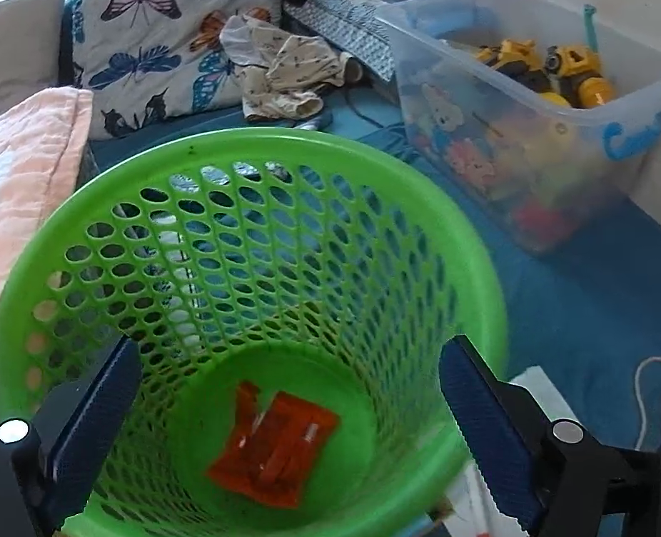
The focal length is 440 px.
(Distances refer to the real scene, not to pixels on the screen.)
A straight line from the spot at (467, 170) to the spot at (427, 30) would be 0.278 meters long.
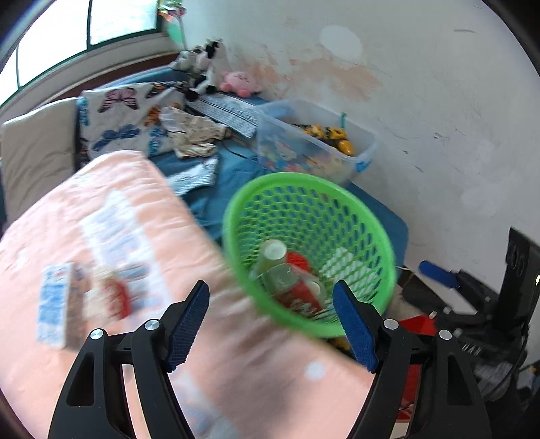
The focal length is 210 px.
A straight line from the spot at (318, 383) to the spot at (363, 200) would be 0.808 meters long.
